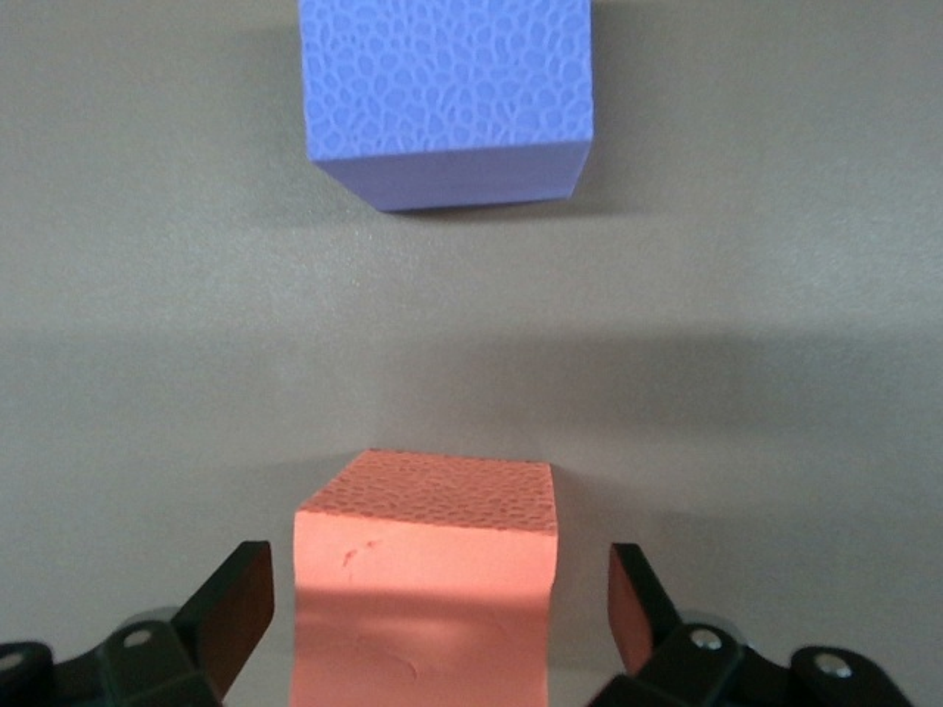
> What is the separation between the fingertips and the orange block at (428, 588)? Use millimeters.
43 millimeters
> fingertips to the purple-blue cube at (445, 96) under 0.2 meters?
Yes
